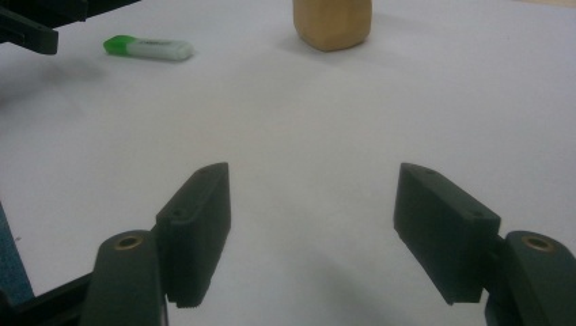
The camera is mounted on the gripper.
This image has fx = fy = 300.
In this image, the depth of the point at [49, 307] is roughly 6.2cm.
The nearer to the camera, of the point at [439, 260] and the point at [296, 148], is the point at [439, 260].
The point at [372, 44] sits 30.3cm from the camera.
